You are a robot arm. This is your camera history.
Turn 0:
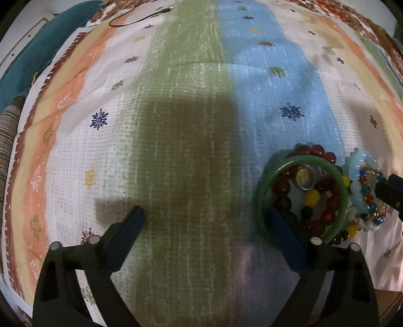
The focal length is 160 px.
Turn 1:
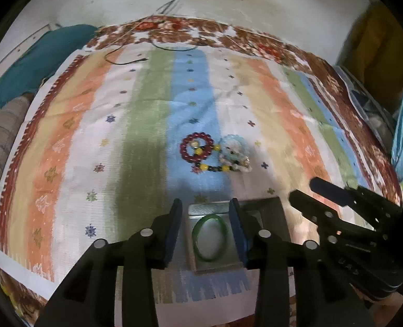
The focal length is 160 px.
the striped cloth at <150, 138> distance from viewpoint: 30.4 centimeters
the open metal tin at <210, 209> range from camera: 22.7 centimeters
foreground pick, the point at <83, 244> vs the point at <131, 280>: The point at <131, 280>
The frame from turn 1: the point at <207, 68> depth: 47.5 centimeters
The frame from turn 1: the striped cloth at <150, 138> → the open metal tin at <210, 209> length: 18.0 centimeters
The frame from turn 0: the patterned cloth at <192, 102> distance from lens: 13.5 centimeters
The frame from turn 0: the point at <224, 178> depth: 11.5 centimeters
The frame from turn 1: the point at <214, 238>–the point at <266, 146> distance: 23.1 centimeters
